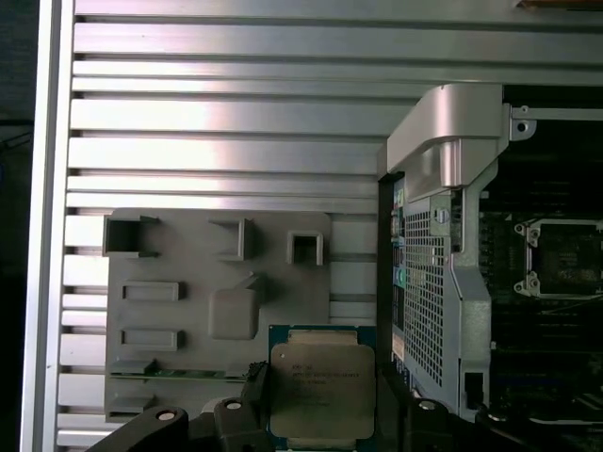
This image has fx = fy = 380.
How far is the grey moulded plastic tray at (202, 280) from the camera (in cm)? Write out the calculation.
Actual size ≈ 21.7 cm
Edge pixels: (107, 314), (328, 314)
Size in pixels = 328 - 107 = 221 px
Distance from the camera = focal length × actual size / size in pixels = 380 × 21.7 / 221 = 37.3 cm
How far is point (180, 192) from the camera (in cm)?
37.6
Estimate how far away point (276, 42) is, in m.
0.379
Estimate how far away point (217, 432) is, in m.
0.099
